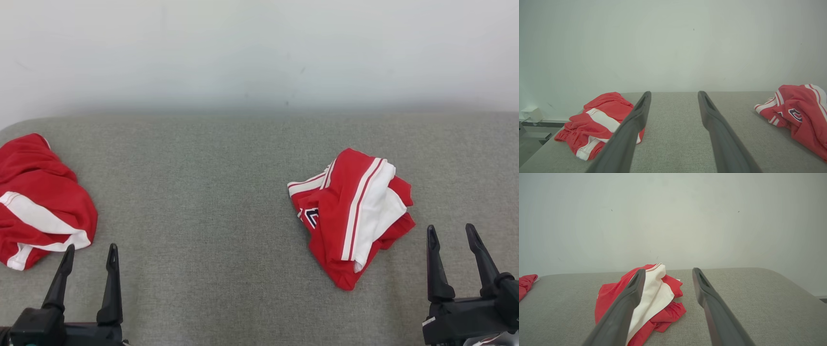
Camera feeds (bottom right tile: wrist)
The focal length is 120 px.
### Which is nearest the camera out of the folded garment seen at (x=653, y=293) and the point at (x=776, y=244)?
The folded garment seen at (x=653, y=293).

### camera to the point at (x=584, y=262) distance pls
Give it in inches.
25.6 in.

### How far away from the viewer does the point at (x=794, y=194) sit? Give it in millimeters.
450 mm.

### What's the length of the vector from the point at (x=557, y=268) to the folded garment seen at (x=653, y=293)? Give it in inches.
31.7 in.

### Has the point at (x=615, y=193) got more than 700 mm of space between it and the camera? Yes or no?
No.

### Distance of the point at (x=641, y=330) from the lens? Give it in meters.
0.197 m.

